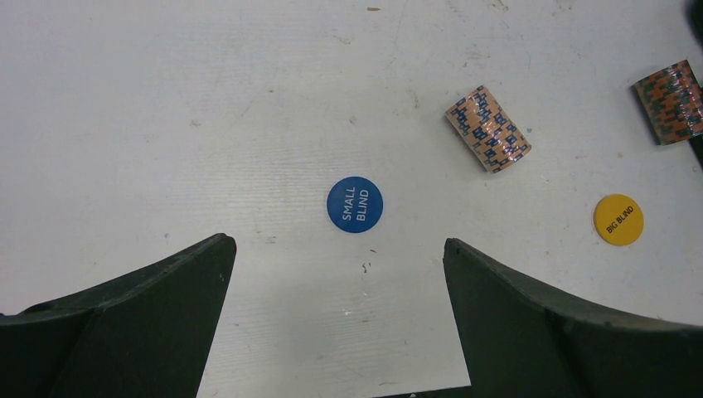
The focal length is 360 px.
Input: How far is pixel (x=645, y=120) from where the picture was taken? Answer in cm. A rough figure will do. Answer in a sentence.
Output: Pixel (x=645, y=120) has a depth from the camera of 35 cm.
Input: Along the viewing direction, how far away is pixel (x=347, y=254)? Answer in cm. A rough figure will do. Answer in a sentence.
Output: Pixel (x=347, y=254) lies at roughly 31 cm from the camera.
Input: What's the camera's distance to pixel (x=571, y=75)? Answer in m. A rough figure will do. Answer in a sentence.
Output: Pixel (x=571, y=75) has a depth from the camera of 0.35 m.
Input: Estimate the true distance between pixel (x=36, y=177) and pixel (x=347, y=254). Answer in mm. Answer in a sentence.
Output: Pixel (x=347, y=254) lies at a distance from pixel (x=36, y=177) of about 267 mm.
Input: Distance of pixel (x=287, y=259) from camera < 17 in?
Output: Yep
